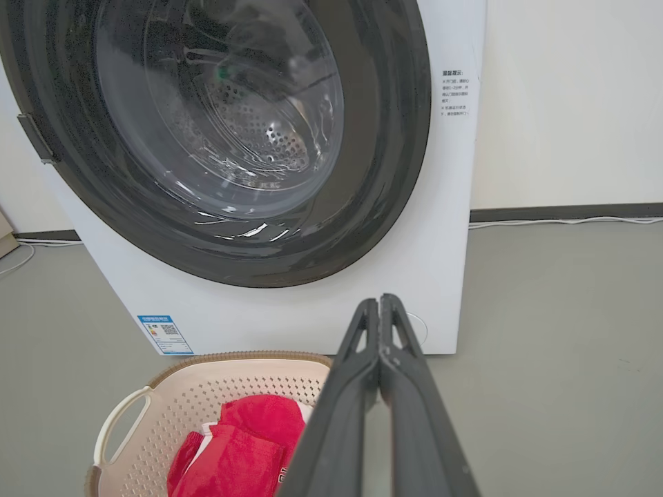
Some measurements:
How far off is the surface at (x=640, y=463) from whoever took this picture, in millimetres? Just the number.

390

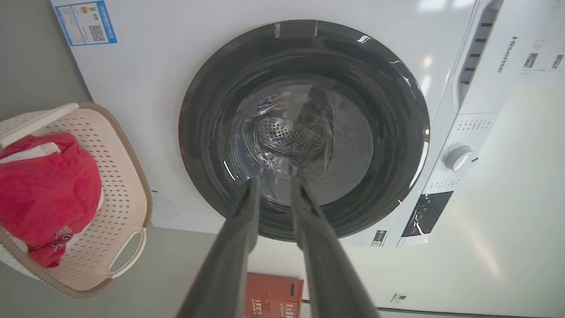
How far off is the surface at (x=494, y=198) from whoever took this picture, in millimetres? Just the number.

687

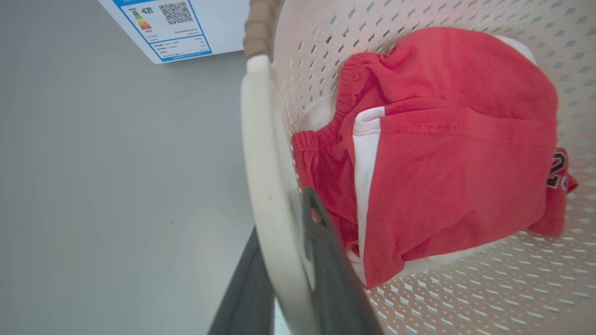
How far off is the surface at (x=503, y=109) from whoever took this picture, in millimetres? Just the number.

161

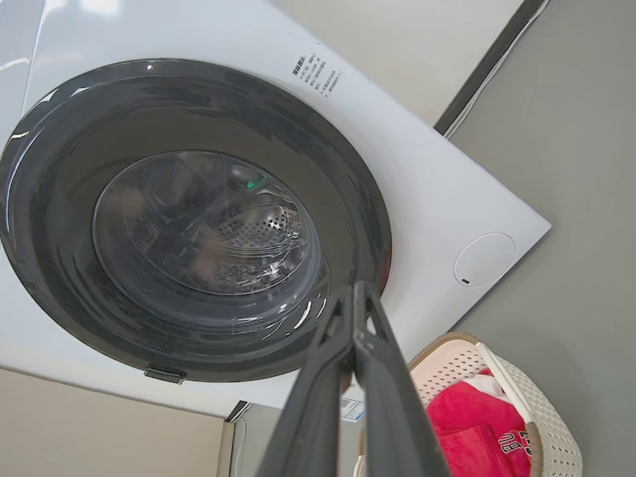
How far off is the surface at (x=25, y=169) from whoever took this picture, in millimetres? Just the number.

362

